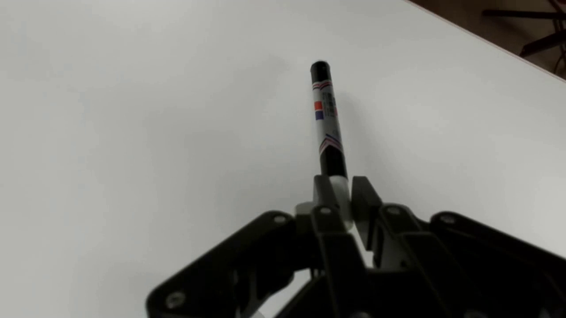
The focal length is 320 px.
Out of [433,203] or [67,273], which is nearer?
[433,203]

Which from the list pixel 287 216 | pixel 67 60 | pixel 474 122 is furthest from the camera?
pixel 67 60

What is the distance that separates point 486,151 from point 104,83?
14.28 inches

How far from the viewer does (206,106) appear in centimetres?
30.8

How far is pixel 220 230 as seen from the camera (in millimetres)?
317

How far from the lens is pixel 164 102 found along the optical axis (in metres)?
0.31

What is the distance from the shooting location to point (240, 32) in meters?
0.30

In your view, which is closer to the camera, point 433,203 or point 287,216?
point 287,216

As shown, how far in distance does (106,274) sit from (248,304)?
0.29m

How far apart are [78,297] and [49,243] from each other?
0.06m

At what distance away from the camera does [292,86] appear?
0.988 feet

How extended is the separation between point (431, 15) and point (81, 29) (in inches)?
12.81

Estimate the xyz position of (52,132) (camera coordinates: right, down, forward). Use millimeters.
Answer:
(-229, -28, 320)

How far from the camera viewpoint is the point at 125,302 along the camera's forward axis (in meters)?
0.33

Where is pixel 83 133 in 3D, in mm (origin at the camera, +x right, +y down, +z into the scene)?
(-197, -27, 318)

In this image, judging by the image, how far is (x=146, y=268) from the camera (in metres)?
0.33

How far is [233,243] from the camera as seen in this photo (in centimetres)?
10.7
